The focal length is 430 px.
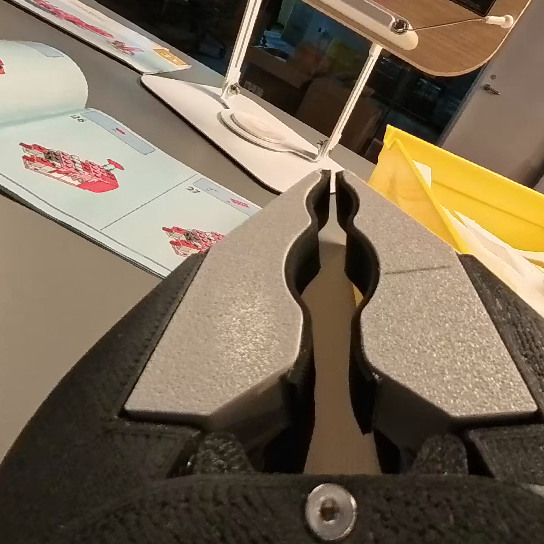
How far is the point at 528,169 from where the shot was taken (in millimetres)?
3533

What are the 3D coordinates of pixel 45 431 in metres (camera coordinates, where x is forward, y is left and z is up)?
(0.072, 0.031, -0.022)

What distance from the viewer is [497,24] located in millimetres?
313

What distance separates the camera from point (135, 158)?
313 mm

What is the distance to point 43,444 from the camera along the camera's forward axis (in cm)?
7.0

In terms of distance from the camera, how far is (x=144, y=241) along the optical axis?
251mm

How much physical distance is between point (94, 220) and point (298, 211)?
0.562 ft

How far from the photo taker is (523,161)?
351.7 centimetres

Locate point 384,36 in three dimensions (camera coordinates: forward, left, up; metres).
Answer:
(0.340, -0.098, 0.208)

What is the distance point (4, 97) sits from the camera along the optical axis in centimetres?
27.2

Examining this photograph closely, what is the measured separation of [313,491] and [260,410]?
0.019 metres

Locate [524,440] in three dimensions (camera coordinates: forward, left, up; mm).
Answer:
(60, -36, -23)

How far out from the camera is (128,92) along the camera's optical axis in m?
0.406

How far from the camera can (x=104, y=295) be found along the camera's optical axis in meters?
0.213
